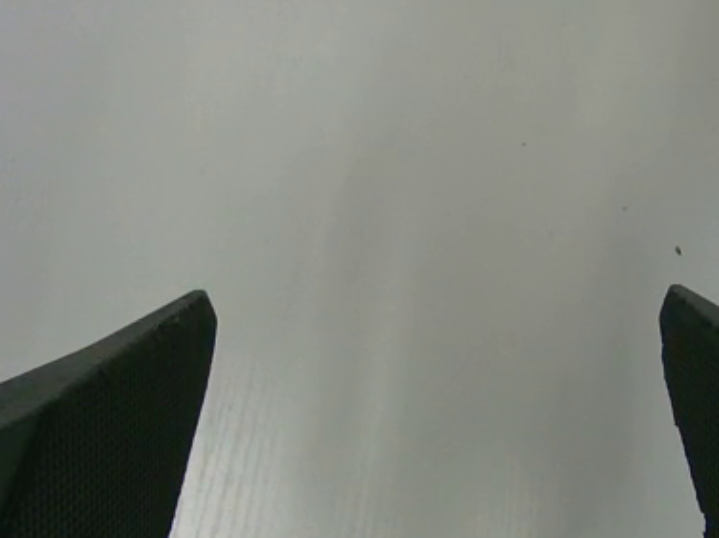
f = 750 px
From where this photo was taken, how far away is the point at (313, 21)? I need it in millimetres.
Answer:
414 millimetres
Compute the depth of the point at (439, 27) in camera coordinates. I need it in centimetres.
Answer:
41.8 centimetres
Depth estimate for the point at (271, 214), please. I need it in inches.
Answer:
15.3 inches
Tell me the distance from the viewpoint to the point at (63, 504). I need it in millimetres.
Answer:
98 millimetres
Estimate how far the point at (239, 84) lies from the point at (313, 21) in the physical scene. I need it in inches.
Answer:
2.2 inches
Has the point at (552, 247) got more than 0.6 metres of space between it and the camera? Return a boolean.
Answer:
false
